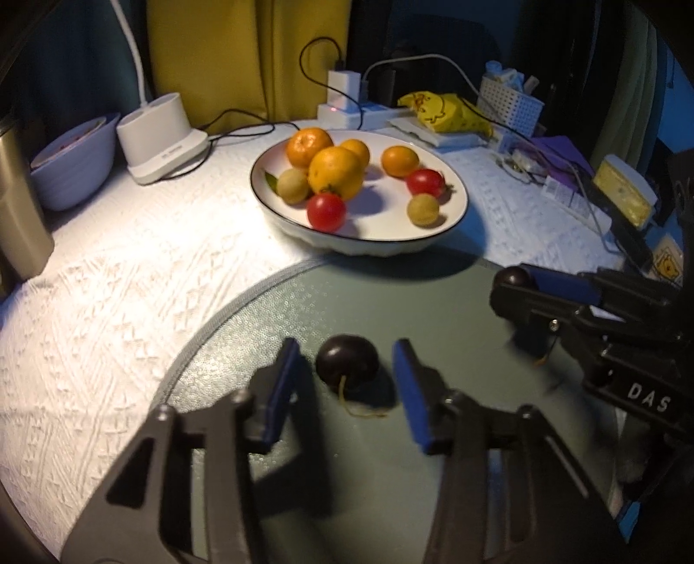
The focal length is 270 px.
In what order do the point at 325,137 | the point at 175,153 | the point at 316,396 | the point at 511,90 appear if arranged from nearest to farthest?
the point at 316,396
the point at 325,137
the point at 175,153
the point at 511,90

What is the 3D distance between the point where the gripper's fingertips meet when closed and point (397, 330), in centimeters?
3.2

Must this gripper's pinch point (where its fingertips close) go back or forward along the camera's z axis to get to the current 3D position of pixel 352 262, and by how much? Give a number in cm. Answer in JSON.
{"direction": "forward", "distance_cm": 4.0}

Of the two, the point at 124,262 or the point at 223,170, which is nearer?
the point at 124,262

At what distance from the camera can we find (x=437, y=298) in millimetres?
159

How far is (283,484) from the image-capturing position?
0.088 metres

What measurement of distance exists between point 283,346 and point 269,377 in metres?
0.023

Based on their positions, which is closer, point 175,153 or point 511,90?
point 175,153

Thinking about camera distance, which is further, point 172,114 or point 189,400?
point 172,114

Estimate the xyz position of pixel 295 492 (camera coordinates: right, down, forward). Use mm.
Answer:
(-22, 92, 87)

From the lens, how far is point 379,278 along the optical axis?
16.5 cm

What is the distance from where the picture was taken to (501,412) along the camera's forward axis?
71 mm

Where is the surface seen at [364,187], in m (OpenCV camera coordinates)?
(0.016, -0.081, 0.222)

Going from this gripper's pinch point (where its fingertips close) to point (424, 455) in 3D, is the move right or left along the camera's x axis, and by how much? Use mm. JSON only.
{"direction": "right", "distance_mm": 38}

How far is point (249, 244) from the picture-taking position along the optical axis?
176 mm

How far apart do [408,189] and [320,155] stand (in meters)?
0.083

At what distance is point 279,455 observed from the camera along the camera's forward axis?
9.7cm

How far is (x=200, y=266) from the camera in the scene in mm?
160

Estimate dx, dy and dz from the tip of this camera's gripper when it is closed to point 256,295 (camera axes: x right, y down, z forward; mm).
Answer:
(-52, -26, 18)

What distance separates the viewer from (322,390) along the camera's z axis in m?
0.119

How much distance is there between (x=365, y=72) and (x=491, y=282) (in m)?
0.345

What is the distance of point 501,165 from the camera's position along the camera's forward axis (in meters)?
0.314

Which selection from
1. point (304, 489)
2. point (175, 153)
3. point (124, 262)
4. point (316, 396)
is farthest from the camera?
point (175, 153)

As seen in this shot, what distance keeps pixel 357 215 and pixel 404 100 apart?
0.250m

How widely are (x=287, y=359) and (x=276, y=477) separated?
57 mm

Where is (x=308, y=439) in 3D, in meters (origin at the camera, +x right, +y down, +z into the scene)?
(-0.017, 0.072, 0.103)

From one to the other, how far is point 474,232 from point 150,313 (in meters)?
0.253
